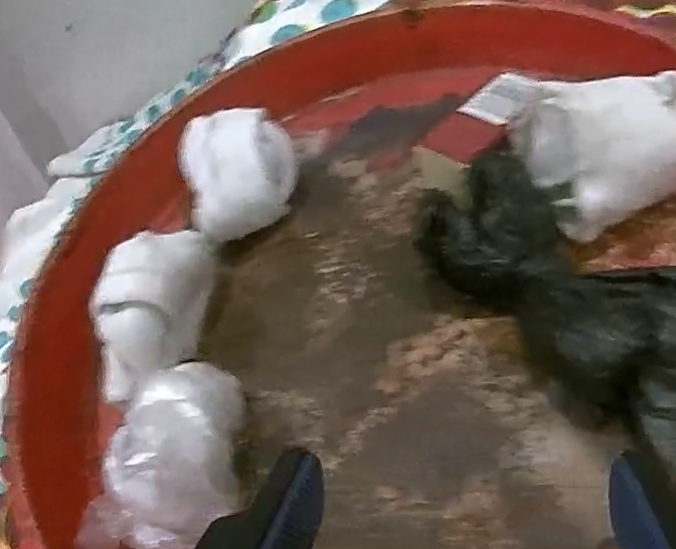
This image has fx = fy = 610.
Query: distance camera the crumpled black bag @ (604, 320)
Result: Estimated at 16.3 centimetres.
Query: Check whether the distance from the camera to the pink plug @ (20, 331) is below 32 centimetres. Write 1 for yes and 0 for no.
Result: I don't see a pink plug.
